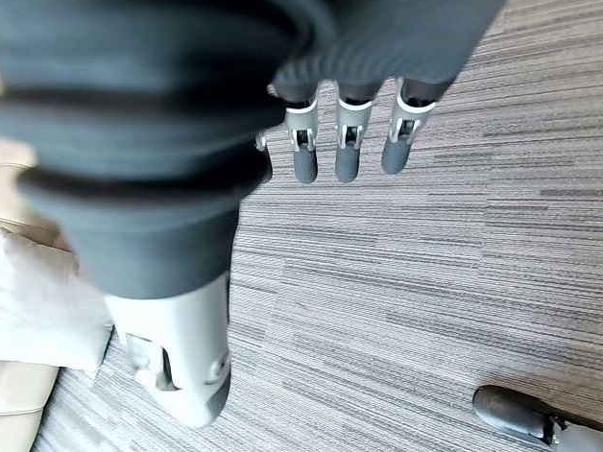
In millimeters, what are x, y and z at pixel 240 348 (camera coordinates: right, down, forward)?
(-164, 331, 794)

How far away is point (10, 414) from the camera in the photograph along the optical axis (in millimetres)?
941

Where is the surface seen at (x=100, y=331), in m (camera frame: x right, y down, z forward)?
(-0.696, 0.366, 1.010)

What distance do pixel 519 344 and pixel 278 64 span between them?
0.667 m

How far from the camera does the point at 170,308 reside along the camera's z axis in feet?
0.213

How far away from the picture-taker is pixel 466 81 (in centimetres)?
75.8

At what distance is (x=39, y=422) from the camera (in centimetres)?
103.8

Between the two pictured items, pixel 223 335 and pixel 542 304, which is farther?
pixel 542 304

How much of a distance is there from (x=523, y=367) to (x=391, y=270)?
28.0 centimetres

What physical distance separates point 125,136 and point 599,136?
82.1 centimetres

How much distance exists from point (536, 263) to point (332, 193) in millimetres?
455

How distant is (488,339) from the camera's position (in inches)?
22.38

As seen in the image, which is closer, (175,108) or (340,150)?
(175,108)

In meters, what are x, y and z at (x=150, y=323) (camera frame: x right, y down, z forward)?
(-0.035, 0.023, 0.068)

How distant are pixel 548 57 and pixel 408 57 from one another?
85.4 cm

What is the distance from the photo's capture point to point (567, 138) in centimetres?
62.2

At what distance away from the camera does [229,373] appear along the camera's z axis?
0.095m

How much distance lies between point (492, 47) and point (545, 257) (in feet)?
1.670

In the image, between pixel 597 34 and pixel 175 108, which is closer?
pixel 175 108

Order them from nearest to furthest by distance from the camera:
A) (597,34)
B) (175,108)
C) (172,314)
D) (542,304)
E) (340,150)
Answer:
(175,108) < (172,314) < (340,150) < (542,304) < (597,34)

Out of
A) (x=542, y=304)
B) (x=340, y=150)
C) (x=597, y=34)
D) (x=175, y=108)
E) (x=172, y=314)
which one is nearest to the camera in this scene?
(x=175, y=108)

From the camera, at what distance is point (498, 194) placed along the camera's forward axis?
0.643 meters

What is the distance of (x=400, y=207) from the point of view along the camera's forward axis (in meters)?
0.726
